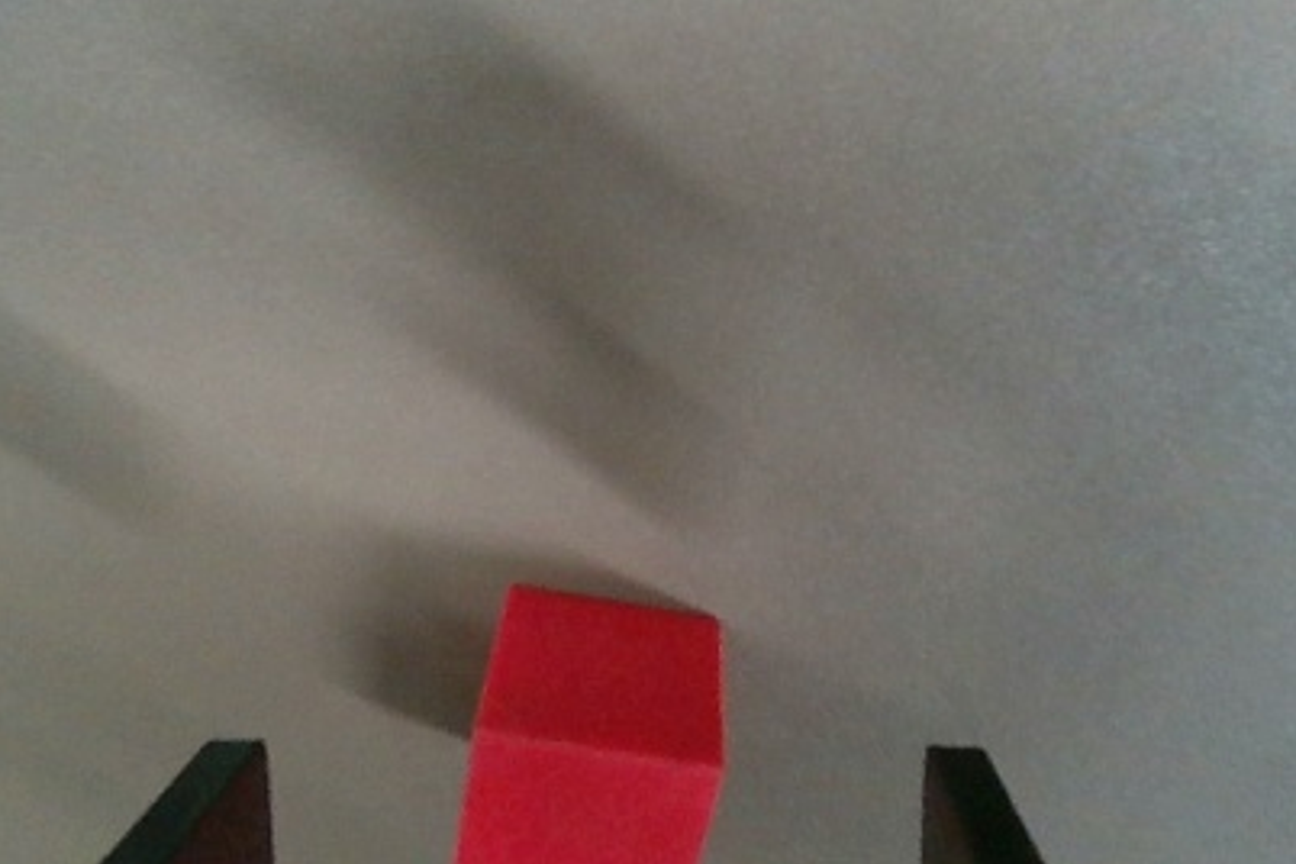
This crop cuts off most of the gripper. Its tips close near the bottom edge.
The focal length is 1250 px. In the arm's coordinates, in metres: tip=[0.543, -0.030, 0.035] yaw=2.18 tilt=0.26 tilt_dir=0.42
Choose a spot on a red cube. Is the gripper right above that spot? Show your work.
Red cube: pixel (594, 739)
Going straight down, the gripper lands at: (596, 829)
Error right in the image ≈ 0.001 m
Error up in the image ≈ 0.013 m
Image right, in the arm's axes = (cos(yaw), sin(yaw)) = (cos(2.18), sin(2.18)) = (-0.572, 0.820)
Image up, in the arm's axes = (-sin(yaw), cos(yaw)) = (-0.820, -0.572)
Move = error right · image right + error up · image up = 0.001 · (-0.572, 0.820) + 0.013 · (-0.820, -0.572) = (-0.011, -0.007) m
Goal = tip + move = (0.543, -0.030) + (-0.011, -0.007) = (0.532, -0.037) m
Length of the move = √((-0.011)² + (-0.007)²) = 0.013 m
Lined up (within 0.02 m)? 0.013 < 0.02, so yes
